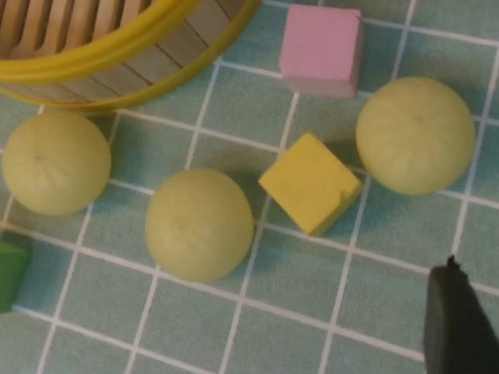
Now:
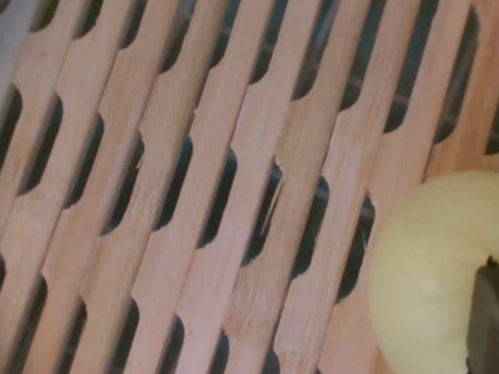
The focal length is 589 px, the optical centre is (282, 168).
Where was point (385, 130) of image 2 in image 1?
out of view
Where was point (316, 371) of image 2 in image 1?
out of view
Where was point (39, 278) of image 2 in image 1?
out of view
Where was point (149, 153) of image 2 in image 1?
out of view
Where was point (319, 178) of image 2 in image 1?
out of view
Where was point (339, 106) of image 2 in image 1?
out of view
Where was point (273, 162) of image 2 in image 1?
out of view
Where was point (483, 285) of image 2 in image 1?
on the gripper
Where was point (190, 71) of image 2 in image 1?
out of view
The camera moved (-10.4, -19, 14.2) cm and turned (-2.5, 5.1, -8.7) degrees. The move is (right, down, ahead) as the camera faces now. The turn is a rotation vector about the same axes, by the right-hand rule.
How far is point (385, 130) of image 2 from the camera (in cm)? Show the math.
Same point in image 1: out of view, so can't triangulate
Depth by eye ≈ 17.1 cm
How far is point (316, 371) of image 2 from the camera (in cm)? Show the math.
Same point in image 1: out of view, so can't triangulate
Depth by eye ≈ 16.2 cm
